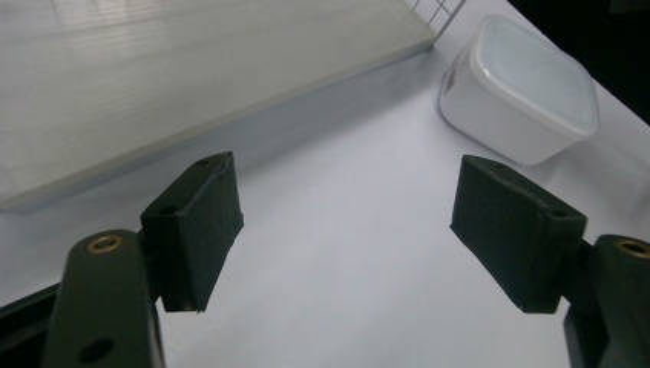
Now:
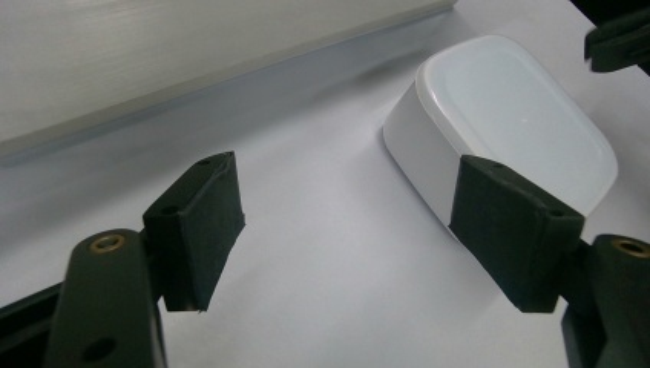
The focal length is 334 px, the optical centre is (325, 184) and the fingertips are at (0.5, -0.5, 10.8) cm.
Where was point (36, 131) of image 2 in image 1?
[52, 181]
